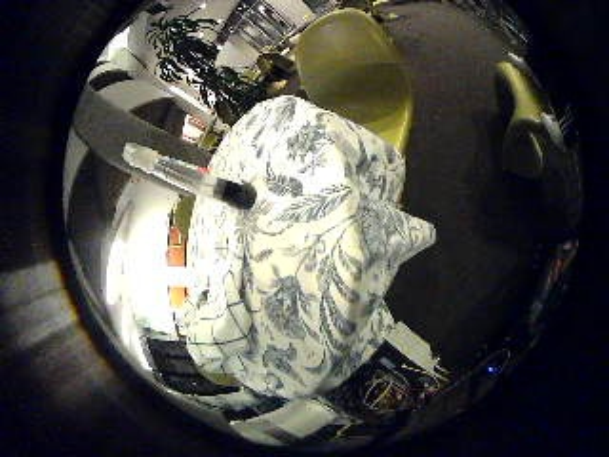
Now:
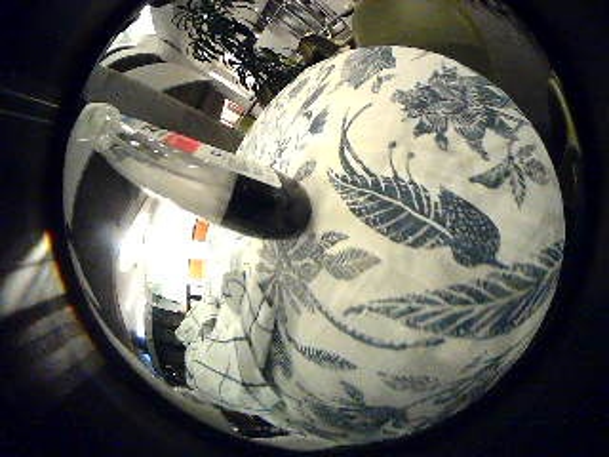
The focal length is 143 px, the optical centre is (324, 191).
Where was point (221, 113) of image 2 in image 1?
[183, 128]
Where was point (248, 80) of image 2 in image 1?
[210, 99]
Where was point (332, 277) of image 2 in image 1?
[263, 215]
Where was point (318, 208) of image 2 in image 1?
[258, 192]
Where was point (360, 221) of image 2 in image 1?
[271, 192]
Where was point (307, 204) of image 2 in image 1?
[254, 191]
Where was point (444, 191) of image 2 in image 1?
[291, 177]
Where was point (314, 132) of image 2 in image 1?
[258, 157]
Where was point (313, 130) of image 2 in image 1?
[257, 156]
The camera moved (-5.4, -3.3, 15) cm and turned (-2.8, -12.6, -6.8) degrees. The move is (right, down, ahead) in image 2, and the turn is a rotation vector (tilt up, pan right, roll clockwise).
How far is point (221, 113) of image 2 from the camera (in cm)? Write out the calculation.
In image 1: (183, 128)
Lens distortion: too large to triangulate
Depth by eye ≈ 333.4 cm
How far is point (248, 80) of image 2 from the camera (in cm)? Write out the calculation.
In image 1: (210, 99)
Lens distortion: too large to triangulate
Depth by eye ≈ 132.8 cm
